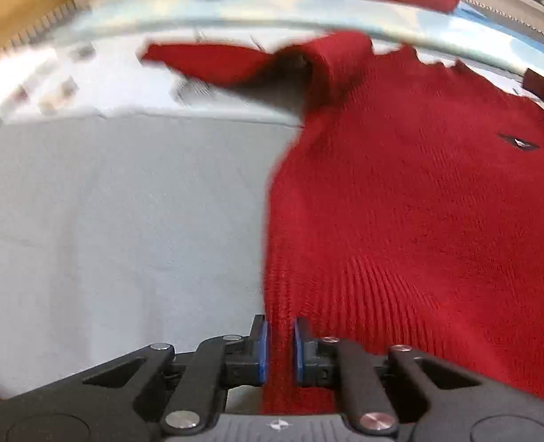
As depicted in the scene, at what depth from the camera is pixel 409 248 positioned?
250 mm

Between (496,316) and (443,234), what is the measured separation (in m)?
0.085

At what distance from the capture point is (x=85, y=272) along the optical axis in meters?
0.250

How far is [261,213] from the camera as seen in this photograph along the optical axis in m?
0.290

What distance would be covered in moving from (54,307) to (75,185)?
14.1cm

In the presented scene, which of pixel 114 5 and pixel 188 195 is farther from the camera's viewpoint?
pixel 114 5

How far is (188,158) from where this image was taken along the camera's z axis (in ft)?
1.092

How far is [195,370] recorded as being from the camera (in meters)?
0.080

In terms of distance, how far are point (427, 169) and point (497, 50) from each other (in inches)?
24.05

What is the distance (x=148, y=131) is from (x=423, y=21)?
0.702 metres

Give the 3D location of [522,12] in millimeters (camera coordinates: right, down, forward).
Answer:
(1071, -945, 915)

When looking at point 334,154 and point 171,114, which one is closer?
point 334,154

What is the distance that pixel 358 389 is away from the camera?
0.069m

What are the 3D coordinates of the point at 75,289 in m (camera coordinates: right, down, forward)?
(-0.166, 0.055, 0.240)

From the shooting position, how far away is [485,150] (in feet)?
1.112

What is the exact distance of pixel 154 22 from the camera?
1.977 feet

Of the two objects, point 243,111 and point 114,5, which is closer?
point 243,111
